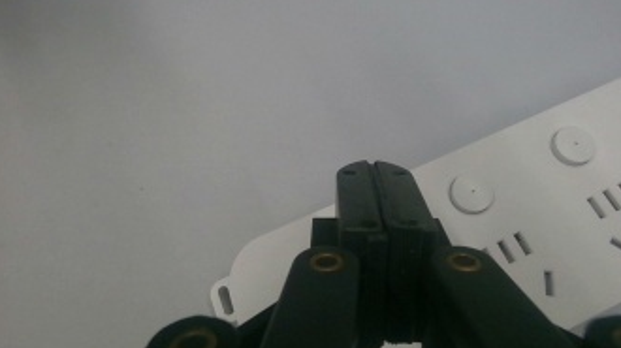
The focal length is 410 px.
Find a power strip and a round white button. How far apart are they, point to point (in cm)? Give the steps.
Power strip: pixel (584, 194), depth: about 14.1 cm
Round white button: pixel (573, 142), depth: about 14.7 cm
Difference across the image: about 1.9 cm
Depth difference = 14.7 - 14.1 = 0.6 cm
Total distance = sqrt(difference across the image^2 + depth difference^2) = sqrt(1.9^2 + 0.6^2) = 2.0 cm
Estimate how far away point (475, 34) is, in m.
0.209
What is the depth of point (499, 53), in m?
0.204
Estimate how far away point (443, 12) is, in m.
0.215
